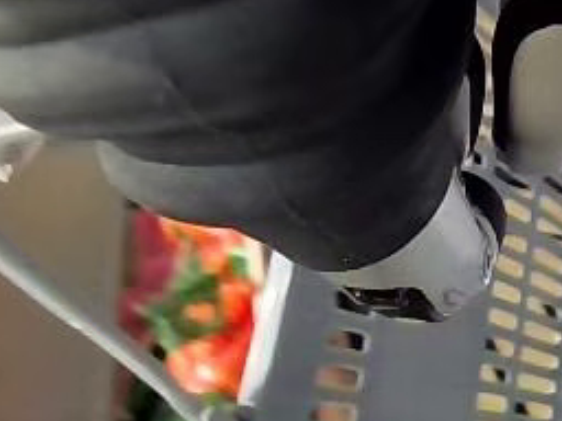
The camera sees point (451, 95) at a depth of 7.2 cm.
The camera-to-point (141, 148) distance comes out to 6.8 cm.
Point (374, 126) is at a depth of 6.4 cm.
